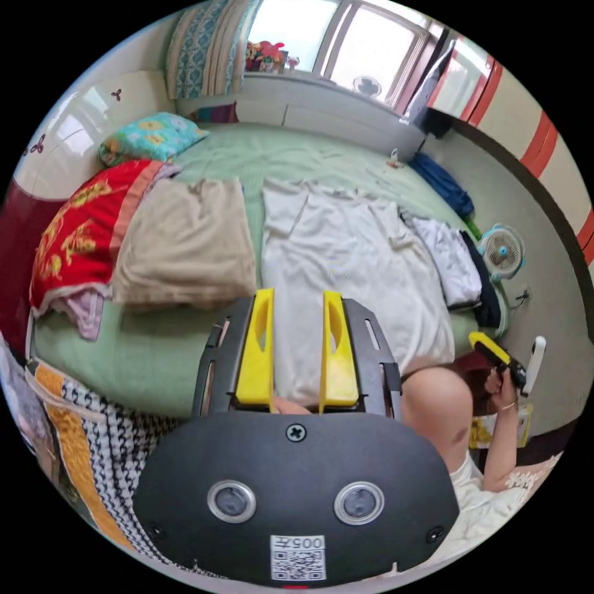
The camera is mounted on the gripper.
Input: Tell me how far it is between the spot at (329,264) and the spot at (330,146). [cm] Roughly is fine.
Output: 127 cm
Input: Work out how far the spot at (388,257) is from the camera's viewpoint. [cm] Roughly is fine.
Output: 53 cm
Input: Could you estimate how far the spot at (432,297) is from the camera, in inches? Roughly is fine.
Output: 19 in
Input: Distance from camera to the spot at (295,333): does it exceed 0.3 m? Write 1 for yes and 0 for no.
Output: 1
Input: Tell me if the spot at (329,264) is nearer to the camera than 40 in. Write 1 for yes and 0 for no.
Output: 1
